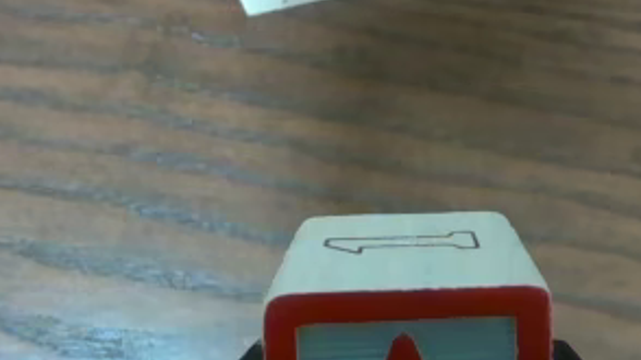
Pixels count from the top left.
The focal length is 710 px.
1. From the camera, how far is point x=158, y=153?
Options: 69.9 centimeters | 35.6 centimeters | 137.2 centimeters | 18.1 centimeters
18.1 centimeters
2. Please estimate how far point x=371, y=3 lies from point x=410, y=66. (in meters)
0.019 meters
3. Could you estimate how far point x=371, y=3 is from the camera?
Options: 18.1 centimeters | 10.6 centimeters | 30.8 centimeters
18.1 centimeters
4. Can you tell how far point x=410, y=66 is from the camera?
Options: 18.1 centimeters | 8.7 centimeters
18.1 centimeters
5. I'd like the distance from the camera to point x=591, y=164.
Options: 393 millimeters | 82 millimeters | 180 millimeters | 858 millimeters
180 millimeters
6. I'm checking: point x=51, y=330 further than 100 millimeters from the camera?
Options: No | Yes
Yes
